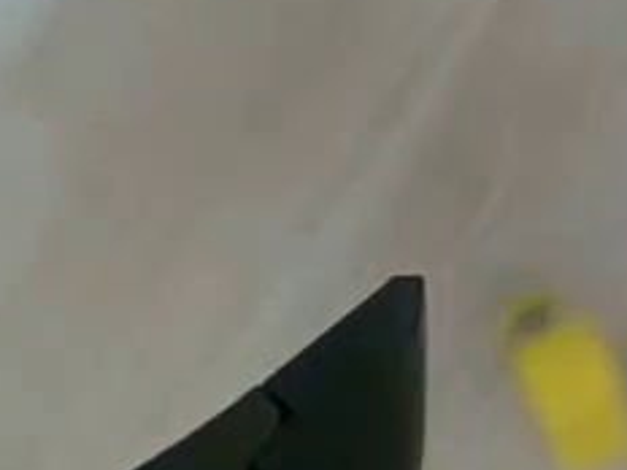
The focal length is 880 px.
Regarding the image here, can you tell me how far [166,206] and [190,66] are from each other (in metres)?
0.03

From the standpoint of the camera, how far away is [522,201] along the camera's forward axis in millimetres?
188

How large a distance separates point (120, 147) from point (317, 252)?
0.04m

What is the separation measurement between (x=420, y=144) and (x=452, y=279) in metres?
0.03

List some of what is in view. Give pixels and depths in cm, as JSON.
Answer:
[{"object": "small yellow block", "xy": [566, 393], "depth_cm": 17.6}]

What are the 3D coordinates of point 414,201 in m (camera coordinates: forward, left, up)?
(0.187, -0.022, 0.007)

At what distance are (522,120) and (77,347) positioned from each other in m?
0.10

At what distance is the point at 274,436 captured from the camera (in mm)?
69

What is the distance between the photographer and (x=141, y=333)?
19.4 cm

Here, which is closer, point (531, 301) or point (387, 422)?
point (387, 422)

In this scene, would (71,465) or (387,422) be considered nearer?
(387,422)

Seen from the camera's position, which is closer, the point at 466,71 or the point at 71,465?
the point at 466,71

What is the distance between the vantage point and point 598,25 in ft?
0.58

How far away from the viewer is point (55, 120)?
18.0 centimetres

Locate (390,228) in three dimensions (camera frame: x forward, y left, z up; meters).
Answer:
(0.189, -0.017, 0.002)

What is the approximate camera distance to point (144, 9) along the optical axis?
6.85 inches

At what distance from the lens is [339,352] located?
8.4 centimetres

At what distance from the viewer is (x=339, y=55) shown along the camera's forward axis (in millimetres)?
178
